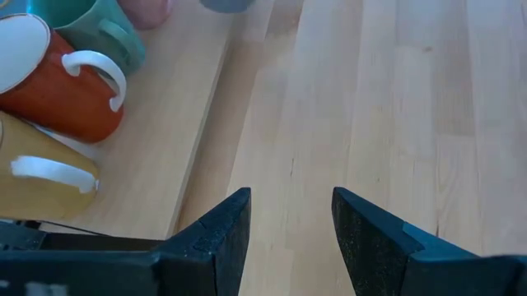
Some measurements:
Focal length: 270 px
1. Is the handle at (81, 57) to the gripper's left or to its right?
left
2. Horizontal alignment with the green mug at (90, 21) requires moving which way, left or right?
left
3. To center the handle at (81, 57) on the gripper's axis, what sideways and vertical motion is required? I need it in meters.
0.179 meters to the left, then 0.053 meters up
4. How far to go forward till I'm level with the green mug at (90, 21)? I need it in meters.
0.206 meters
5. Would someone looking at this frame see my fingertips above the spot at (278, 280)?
yes
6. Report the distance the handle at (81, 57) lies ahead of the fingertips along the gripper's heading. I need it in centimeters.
15.8 centimeters
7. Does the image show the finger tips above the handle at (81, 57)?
no
